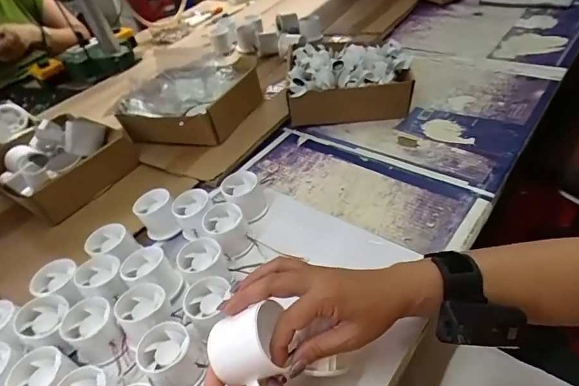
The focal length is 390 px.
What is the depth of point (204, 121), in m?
0.687
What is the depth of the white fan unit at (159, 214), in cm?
53.8
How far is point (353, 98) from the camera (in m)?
0.655
